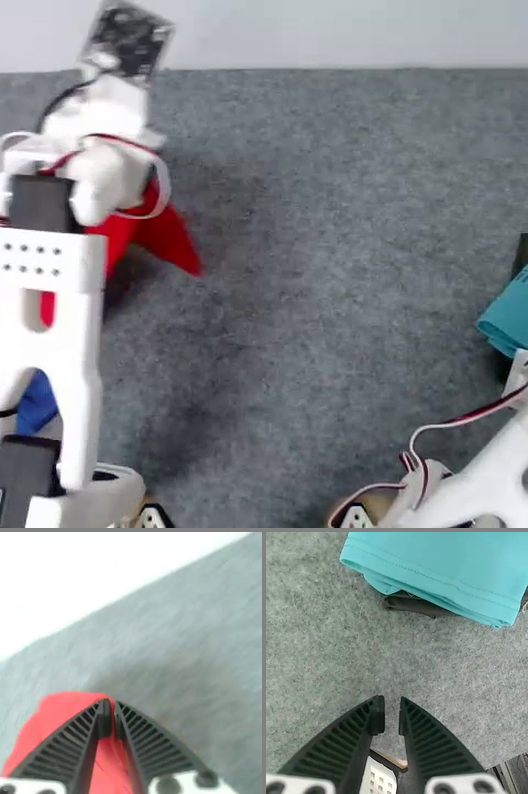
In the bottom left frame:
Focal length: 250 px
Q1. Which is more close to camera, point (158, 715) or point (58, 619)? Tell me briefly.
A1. Point (158, 715).

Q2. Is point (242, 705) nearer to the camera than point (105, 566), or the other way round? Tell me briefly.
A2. Point (242, 705), it seems.

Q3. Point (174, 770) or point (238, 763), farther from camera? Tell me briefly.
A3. Point (238, 763), by depth.

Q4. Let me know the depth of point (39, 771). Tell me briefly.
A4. About 0.083 meters from the camera.

